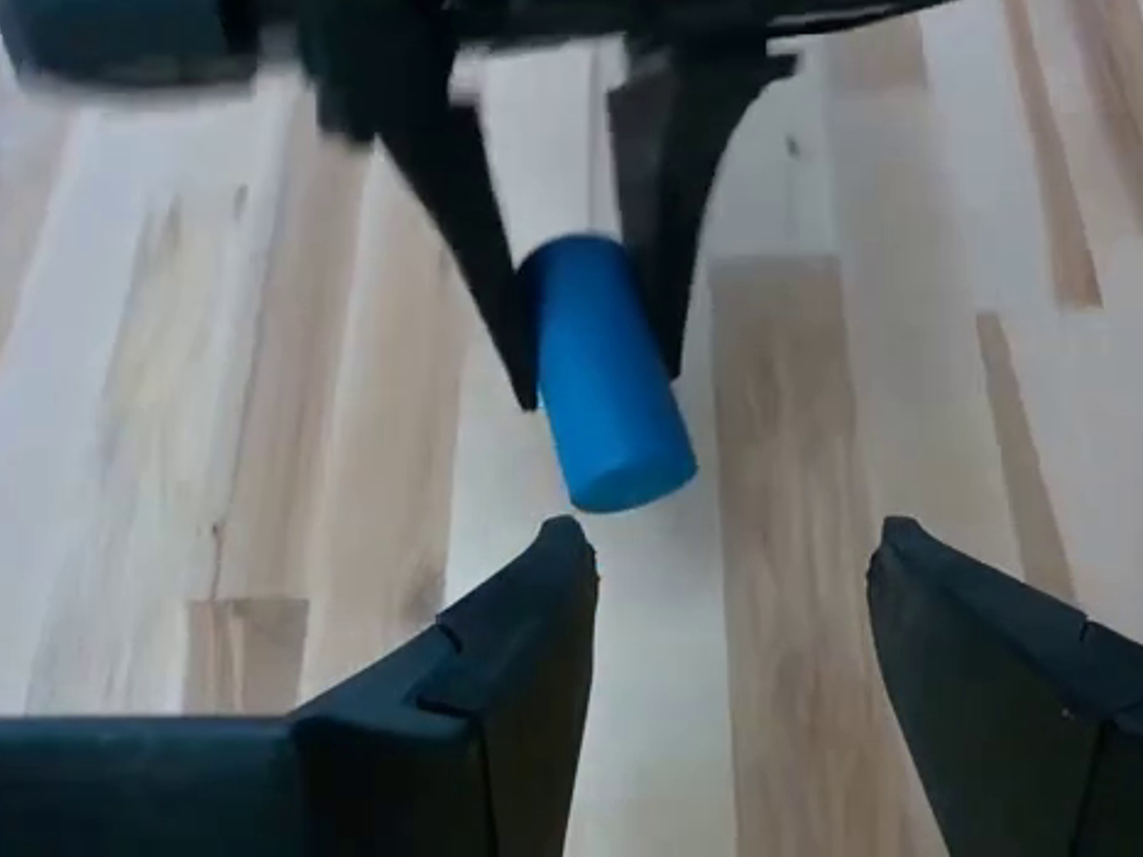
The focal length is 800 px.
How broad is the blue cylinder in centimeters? About 3.1 cm.
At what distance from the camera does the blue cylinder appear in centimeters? About 18.5 cm.
